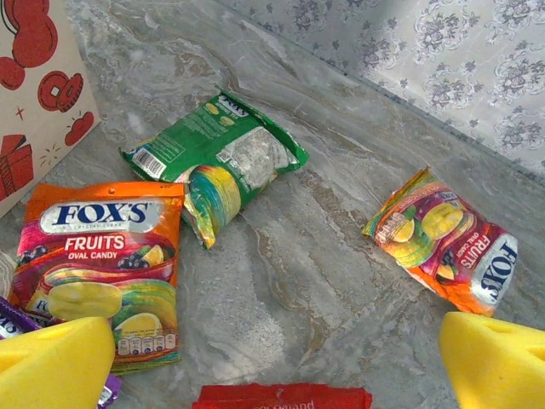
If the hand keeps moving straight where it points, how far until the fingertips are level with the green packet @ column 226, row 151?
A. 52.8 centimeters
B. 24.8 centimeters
B
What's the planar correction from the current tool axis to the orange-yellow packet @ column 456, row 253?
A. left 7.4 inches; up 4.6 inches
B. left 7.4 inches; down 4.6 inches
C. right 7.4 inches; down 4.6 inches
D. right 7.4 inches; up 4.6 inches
C
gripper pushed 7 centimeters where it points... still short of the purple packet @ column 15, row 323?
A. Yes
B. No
A
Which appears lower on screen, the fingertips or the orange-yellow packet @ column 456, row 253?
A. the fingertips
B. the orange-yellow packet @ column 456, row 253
A
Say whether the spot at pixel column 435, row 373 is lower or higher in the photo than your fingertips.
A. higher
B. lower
B
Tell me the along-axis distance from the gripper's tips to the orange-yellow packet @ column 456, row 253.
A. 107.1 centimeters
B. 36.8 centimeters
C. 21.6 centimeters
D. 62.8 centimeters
C
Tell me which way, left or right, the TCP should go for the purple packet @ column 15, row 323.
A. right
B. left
B
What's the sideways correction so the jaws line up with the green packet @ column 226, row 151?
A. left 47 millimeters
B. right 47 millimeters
A
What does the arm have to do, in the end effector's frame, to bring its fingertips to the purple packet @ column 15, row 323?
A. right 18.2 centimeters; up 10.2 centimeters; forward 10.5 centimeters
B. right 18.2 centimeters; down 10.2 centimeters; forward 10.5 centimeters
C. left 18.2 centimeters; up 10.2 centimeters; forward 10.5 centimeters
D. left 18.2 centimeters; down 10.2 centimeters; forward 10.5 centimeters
D
